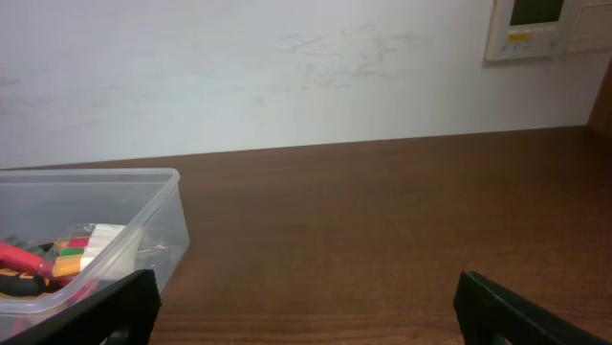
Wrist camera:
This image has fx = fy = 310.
[request] The container at 52,199, relative to the gripper: left side or right side?
[reply] left
[request] How much does the wrist need to advance for the fingertips to be even with the container at 52,199 in millimeters?
[reply] 274
